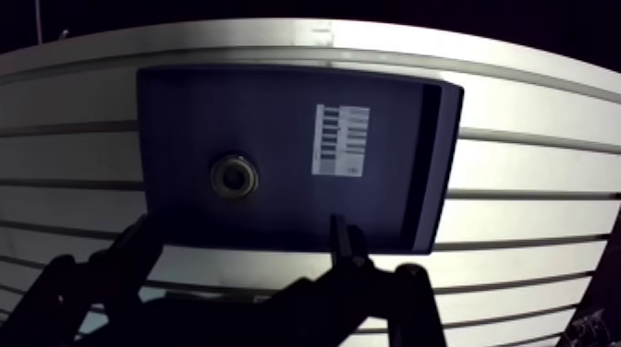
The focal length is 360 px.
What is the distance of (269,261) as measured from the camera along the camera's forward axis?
28.8cm

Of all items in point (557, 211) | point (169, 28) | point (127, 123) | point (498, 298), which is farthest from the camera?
point (498, 298)

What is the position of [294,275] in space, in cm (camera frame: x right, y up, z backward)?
(-1.1, -7.8, -29.4)

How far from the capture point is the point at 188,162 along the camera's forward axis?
248mm

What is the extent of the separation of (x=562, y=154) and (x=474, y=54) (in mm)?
126

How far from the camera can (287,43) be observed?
0.732ft

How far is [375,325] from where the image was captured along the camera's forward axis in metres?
0.318

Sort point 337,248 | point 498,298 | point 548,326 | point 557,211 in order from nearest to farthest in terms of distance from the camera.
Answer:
point 337,248, point 557,211, point 498,298, point 548,326

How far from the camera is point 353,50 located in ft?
0.746

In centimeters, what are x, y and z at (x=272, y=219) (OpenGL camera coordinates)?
(-2.6, -2.7, -26.5)

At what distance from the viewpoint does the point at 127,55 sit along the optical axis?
0.224 meters

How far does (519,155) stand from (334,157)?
0.507 ft

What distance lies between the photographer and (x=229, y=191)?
24.3cm

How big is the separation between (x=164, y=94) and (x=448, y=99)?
19.0 cm

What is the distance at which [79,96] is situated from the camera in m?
0.232

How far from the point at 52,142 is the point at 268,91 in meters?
0.197

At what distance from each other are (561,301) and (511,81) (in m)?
0.274

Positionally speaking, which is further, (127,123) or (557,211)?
(557,211)

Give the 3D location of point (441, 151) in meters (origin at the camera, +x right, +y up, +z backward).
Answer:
(0.089, 0.021, -0.222)

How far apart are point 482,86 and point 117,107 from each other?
274 mm

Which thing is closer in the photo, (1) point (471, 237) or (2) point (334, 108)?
(2) point (334, 108)

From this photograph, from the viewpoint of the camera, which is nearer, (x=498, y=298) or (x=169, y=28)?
(x=169, y=28)

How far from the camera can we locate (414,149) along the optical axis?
0.798 feet
